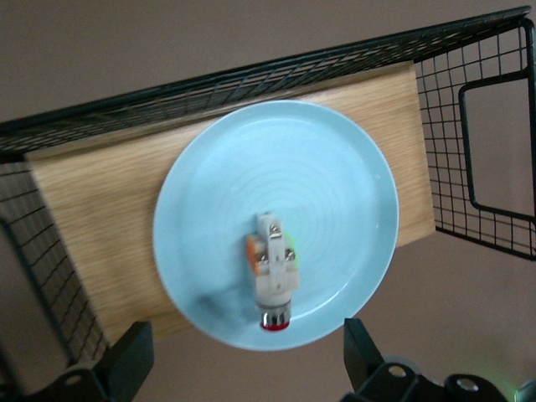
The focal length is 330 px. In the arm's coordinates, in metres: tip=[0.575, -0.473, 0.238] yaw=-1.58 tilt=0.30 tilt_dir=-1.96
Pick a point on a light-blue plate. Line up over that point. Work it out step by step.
Light-blue plate: pixel (276, 193)
Going straight down, the gripper lands at: (224, 265)
Gap right in the picture ~ 0.044 m
Gap up in the picture ~ 0.052 m
Picture right, in the arm's axes = (cos(yaw), sin(yaw)) = (cos(-1.58), sin(-1.58)) = (-0.009, -1.000)
Picture up, in the arm's axes = (-sin(yaw), cos(yaw)) = (1.000, -0.009)
Move = gap right * picture right + gap up * picture up = 0.044 * (-0.009, -1.000) + 0.052 * (1.000, -0.009) = (0.052, -0.044) m
Goal = tip + move = (0.575, -0.473) + (0.052, -0.044) = (0.627, -0.517) m
Length of the move = sqrt(0.052**2 + (-0.044)**2) = 0.068 m
Lined up already (within 0.02 m)? 0.068 >= 0.02, so no
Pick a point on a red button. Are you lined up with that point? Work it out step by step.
Red button: pixel (273, 272)
Going straight down, the gripper lands at: (224, 265)
Gap right in the picture ~ 0.029 m
Gap up in the picture ~ 0.004 m
Picture right, in the arm's axes = (cos(yaw), sin(yaw)) = (cos(-1.58), sin(-1.58)) = (-0.009, -1.000)
Picture up, in the arm's axes = (-sin(yaw), cos(yaw)) = (1.000, -0.009)
Move = gap right * picture right + gap up * picture up = 0.029 * (-0.009, -1.000) + 0.004 * (1.000, -0.009) = (0.004, -0.029) m
Goal = tip + move = (0.575, -0.473) + (0.004, -0.029) = (0.579, -0.502) m
Length of the move = sqrt(0.004**2 + (-0.029)**2) = 0.029 m
Lined up (within 0.02 m)? 0.029 >= 0.02, so no
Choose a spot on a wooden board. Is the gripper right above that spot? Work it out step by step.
Wooden board: pixel (92, 217)
Going straight down, the gripper lands at: (224, 265)
Gap right in the picture ~ -0.087 m
Gap up in the picture ~ 0.043 m
Picture right, in the arm's axes = (cos(yaw), sin(yaw)) = (cos(-1.58), sin(-1.58)) = (-0.009, -1.000)
Picture up, in the arm's axes = (-sin(yaw), cos(yaw)) = (1.000, -0.009)
Move = gap right * picture right + gap up * picture up = -0.087 * (-0.009, -1.000) + 0.043 * (1.000, -0.009) = (0.044, 0.087) m
Goal = tip + move = (0.575, -0.473) + (0.044, 0.087) = (0.619, -0.386) m
Length of the move = sqrt(0.044**2 + 0.087**2) = 0.097 m
Lined up (within 0.02 m)? 0.097 >= 0.02, so no
